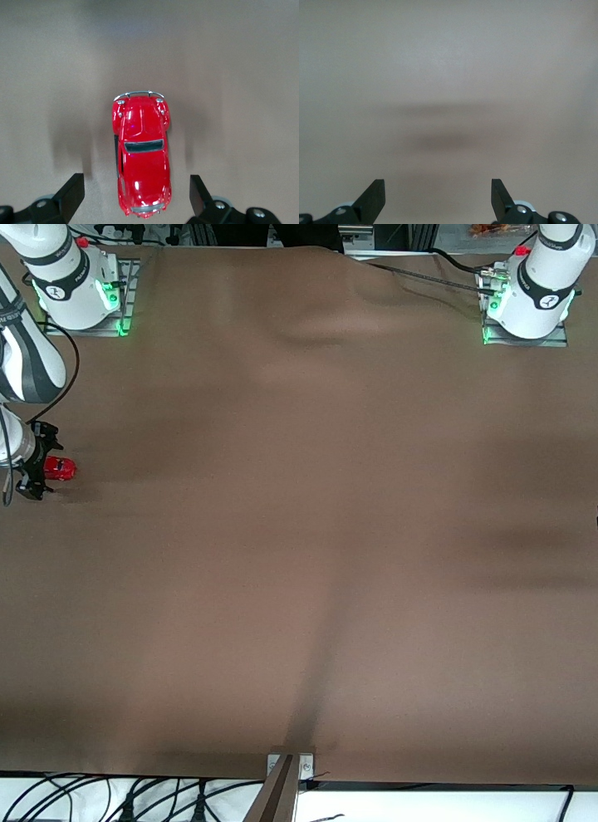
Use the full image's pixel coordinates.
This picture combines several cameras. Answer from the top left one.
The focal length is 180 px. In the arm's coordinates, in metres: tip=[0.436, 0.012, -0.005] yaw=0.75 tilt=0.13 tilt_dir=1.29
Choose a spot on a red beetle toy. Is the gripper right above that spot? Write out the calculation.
Red beetle toy: pixel (141, 163)
Going straight down, the gripper lands at: (138, 178)
Offset right in the image ≈ 0.001 m
Offset up in the image ≈ 0.025 m
Image right, in the arm's axes = (cos(yaw), sin(yaw)) = (cos(0.75), sin(0.75)) = (0.732, 0.682)
Image up, in the arm's axes = (-sin(yaw), cos(yaw)) = (-0.682, 0.732)
Move = offset right × image right + offset up × image up = 0.001 × (0.732, 0.682) + 0.025 × (-0.682, 0.732) = (-0.016, 0.019) m
New position = tip + move = (0.436, 0.012) + (-0.016, 0.019) = (0.420, 0.031) m
Distance to move = √((-0.016)² + 0.019²) = 0.025 m
Lined up (within 0.02 m)? 0.025 ≥ 0.02, so no
